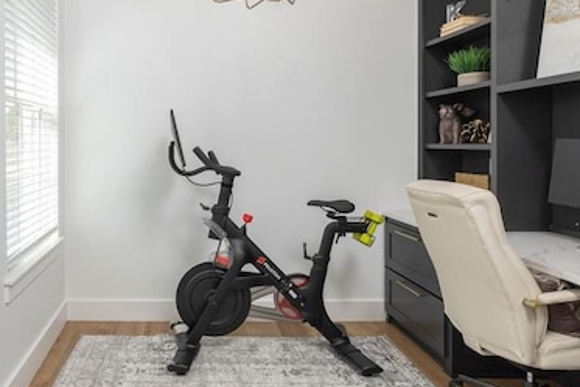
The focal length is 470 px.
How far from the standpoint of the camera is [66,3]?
9.42 feet

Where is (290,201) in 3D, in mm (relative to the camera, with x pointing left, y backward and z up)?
(16, -3258, -43)

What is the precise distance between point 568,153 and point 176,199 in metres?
2.23

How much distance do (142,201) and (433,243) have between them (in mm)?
1917

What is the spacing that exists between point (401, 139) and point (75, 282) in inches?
96.9

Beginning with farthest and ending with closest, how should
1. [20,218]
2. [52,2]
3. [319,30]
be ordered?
1. [319,30]
2. [52,2]
3. [20,218]

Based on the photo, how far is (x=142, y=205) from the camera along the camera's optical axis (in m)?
3.12

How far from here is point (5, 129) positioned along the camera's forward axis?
1.96 m

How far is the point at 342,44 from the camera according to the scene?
10.5 feet

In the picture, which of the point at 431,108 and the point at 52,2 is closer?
the point at 52,2

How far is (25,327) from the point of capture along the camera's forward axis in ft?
7.57

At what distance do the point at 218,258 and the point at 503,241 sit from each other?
1.50 m

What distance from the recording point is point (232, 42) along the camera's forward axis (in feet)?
10.1

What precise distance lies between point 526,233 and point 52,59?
2.84m

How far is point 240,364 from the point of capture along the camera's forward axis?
2.65m

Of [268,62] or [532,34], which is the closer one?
[532,34]

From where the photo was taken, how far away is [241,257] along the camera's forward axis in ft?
8.70

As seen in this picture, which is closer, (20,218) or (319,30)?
(20,218)

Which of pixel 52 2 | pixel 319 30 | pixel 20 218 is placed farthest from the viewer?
pixel 319 30

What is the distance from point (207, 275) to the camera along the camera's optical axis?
275 cm

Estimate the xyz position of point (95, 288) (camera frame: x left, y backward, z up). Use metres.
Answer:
(1.34, -3.15, -0.65)

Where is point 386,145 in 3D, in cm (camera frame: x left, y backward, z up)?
(-65, -333, 35)

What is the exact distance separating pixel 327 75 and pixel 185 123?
1.03 metres
